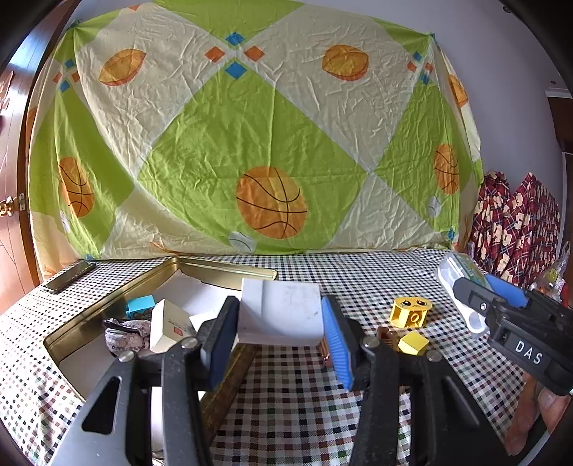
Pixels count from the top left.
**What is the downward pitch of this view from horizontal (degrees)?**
14

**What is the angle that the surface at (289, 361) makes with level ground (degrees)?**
0

